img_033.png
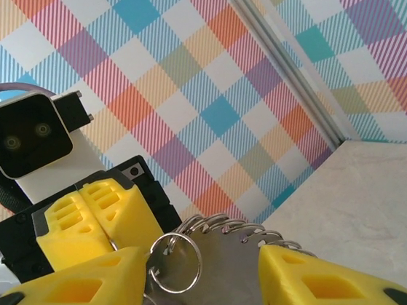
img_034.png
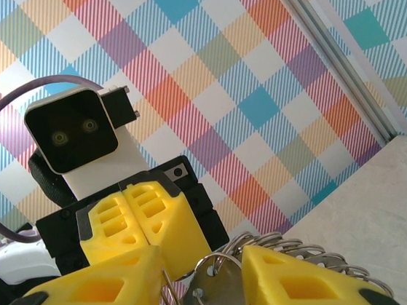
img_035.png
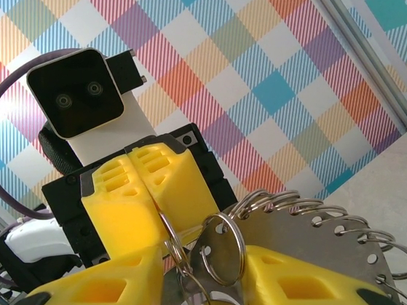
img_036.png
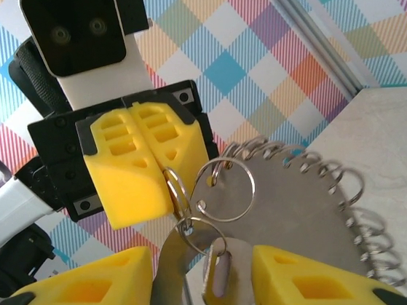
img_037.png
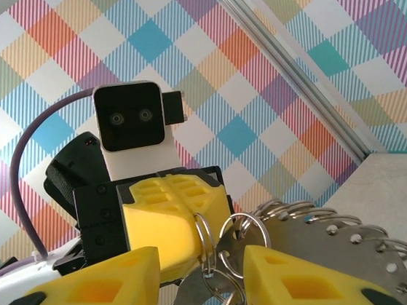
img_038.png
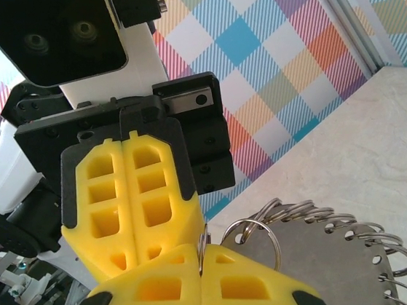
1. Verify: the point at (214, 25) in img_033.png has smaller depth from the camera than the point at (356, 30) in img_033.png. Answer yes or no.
No
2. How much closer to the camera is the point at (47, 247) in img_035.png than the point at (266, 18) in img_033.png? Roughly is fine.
16 inches
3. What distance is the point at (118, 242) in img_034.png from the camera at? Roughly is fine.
4 inches
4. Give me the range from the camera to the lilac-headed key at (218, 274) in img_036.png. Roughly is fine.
4 inches
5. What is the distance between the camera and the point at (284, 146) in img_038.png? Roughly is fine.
33 inches
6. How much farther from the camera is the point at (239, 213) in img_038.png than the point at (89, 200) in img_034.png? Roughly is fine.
22 inches
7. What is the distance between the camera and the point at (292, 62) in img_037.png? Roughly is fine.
32 inches
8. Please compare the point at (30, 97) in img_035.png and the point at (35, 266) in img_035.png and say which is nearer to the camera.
The point at (35, 266) in img_035.png
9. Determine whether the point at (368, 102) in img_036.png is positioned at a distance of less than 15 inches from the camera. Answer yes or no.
No
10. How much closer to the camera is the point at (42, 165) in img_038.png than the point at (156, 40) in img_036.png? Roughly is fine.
23 inches
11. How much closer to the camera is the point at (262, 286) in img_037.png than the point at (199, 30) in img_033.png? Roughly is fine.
28 inches
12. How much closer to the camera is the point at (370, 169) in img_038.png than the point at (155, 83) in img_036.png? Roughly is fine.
7 inches
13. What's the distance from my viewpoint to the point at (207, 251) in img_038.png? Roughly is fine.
3 inches
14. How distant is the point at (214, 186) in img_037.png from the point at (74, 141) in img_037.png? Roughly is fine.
6 inches
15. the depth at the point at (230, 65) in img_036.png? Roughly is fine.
30 inches
